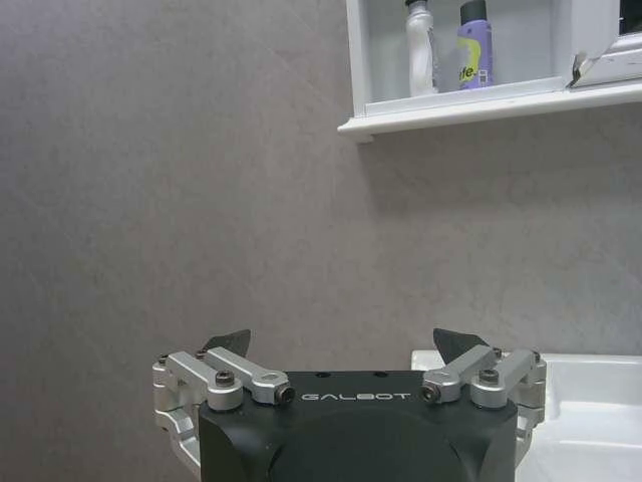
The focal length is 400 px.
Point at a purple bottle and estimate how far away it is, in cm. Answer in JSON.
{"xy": [473, 34], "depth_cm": 53.1}
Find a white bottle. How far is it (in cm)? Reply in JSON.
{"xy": [419, 22], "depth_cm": 55.4}
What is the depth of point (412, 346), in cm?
69.4
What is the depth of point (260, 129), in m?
0.721
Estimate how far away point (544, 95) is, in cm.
48.3
